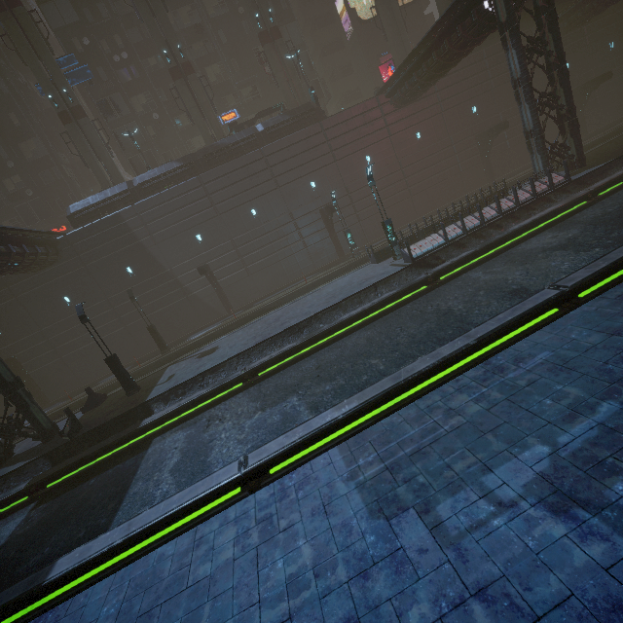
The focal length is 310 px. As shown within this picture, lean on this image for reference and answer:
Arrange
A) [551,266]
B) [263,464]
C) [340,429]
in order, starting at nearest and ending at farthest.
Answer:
[263,464] < [340,429] < [551,266]

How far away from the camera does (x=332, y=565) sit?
170 inches

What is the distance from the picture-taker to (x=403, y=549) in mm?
4105

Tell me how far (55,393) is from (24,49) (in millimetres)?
29809

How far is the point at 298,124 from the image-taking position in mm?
28531

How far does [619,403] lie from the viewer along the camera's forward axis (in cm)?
463

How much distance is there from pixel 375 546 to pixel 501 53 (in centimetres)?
4300

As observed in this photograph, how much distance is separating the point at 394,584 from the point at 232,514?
342 cm

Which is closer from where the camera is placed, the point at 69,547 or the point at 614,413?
the point at 614,413

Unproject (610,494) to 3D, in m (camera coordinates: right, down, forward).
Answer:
(3.53, 2.15, 3.67)

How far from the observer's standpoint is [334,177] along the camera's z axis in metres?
29.7

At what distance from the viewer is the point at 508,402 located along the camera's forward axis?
5.55 metres

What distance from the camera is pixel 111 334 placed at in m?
27.9

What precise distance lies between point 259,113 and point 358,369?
98.1 feet

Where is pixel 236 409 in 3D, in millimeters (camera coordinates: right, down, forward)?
(-3069, 3980, 12672)

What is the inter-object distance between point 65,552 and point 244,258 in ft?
76.8

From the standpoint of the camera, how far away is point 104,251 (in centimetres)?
2662

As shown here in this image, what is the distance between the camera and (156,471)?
1094 centimetres

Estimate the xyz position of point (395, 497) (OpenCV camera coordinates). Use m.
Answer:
(1.30, 2.89, 4.82)

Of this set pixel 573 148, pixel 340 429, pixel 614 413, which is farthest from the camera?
pixel 573 148

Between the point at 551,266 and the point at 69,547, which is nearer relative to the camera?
the point at 69,547

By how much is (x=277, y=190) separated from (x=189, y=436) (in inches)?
914

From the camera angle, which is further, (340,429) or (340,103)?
(340,103)
